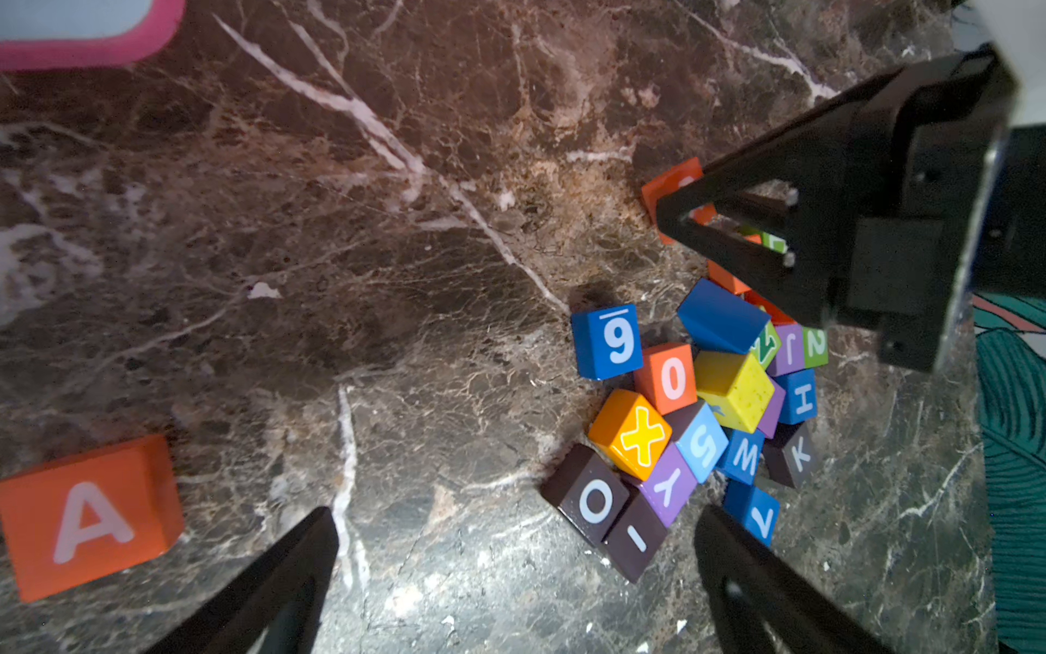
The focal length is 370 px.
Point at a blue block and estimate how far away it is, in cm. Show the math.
Position in the image: (724, 323)
Edge pixels: (704, 349), (734, 295)
Size in pixels = √((734 - 704)² + (349 - 295)²) = 62 px
Real size ≈ 3.3 cm
Distance from the camera = focal length · real size / size in pixels = 370 · 3.3 / 62 = 19.7 cm
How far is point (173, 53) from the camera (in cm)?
11.8
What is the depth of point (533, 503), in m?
0.170
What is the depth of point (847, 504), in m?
0.287
